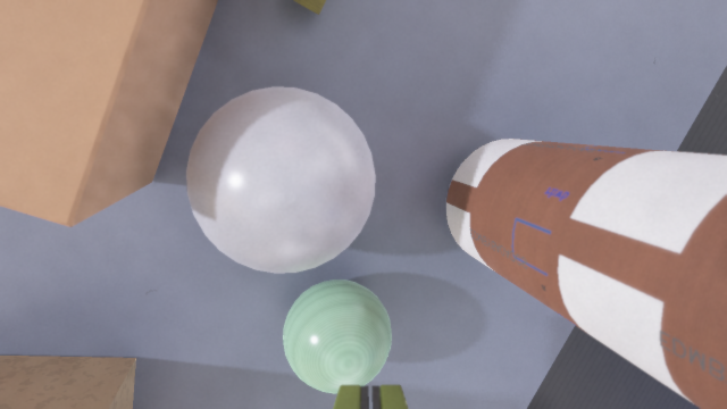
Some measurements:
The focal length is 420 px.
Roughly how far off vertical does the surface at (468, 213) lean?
About 0 degrees.
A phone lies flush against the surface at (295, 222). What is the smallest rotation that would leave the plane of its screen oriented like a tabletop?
About 11 degrees.
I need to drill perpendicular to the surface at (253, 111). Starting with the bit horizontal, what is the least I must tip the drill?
About 38 degrees.
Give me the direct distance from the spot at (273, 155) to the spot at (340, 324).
About 63 mm.
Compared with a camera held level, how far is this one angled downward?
About 73 degrees.
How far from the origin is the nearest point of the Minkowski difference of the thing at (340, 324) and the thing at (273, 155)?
About 14 mm.
